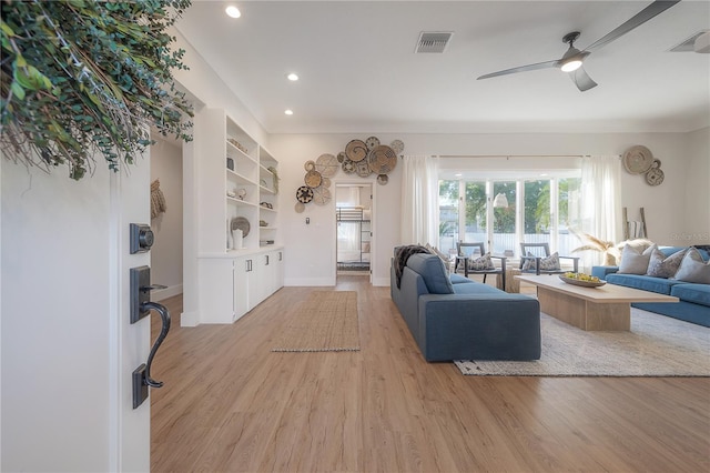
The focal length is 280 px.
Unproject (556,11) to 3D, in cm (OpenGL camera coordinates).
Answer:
(189, 211, -266)

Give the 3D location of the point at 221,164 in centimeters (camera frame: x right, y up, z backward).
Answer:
(-156, 84, -332)

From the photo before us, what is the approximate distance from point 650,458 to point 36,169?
2470 mm

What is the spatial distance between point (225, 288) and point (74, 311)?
281 centimetres

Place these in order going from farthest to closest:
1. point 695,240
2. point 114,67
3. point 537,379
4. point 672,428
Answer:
point 695,240, point 537,379, point 672,428, point 114,67

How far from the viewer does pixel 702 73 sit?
378 cm

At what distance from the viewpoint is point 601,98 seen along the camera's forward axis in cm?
446

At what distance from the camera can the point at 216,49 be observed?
3156 mm

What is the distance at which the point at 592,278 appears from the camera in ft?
10.8

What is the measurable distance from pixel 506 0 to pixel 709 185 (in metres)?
5.80

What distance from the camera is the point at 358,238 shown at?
809cm

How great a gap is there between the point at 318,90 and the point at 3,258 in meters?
4.24

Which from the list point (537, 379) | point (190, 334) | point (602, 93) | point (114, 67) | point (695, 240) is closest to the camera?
point (114, 67)

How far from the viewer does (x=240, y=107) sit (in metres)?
4.18

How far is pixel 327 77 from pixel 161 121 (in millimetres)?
3642

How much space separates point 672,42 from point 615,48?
53 cm

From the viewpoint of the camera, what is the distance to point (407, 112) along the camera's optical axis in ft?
16.2

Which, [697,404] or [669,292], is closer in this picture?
[697,404]

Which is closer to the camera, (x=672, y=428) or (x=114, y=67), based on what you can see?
(x=114, y=67)

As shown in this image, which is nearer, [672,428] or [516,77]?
[672,428]

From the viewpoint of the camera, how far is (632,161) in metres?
5.51

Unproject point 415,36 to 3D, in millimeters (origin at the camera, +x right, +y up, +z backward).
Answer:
(630, 2085, -2959)

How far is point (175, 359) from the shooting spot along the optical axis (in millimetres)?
2350
